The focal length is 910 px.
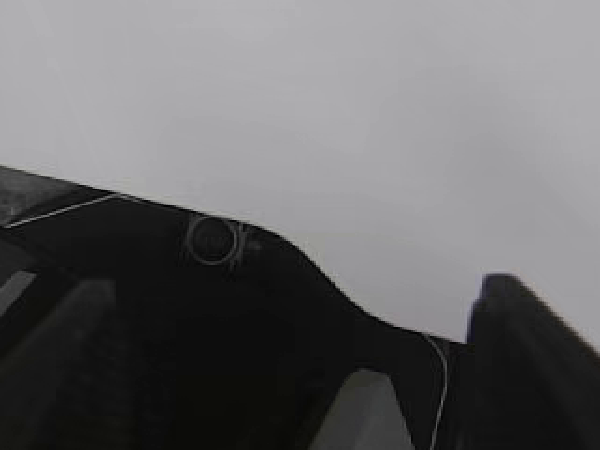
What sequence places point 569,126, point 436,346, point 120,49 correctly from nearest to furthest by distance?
point 569,126 < point 120,49 < point 436,346

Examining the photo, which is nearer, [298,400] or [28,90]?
[28,90]

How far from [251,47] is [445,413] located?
0.73m

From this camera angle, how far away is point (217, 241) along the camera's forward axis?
102.4 centimetres

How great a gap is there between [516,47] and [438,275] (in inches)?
3.55

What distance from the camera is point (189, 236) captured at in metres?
1.03

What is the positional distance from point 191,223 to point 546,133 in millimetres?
726

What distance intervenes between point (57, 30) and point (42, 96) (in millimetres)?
27

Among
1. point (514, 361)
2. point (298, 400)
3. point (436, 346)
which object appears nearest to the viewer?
point (514, 361)

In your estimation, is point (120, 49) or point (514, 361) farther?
point (120, 49)

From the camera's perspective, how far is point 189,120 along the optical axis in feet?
1.19

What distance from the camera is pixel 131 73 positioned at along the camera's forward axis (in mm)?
365

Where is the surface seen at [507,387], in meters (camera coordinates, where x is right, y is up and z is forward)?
(0.022, -0.017, 0.102)

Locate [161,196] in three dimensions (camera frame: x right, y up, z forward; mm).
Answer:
(-55, 11, 368)

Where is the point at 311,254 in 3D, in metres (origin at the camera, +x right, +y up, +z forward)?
(0.004, -0.011, 0.359)

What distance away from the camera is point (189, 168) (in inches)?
14.34

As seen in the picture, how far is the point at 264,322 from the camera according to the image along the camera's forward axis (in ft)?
3.08

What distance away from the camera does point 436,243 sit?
1.145 ft

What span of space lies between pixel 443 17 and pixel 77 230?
816mm

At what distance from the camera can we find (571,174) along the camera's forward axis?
1.106ft

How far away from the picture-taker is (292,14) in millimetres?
350

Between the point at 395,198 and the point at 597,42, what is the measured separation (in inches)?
3.70

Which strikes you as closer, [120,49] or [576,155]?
[576,155]
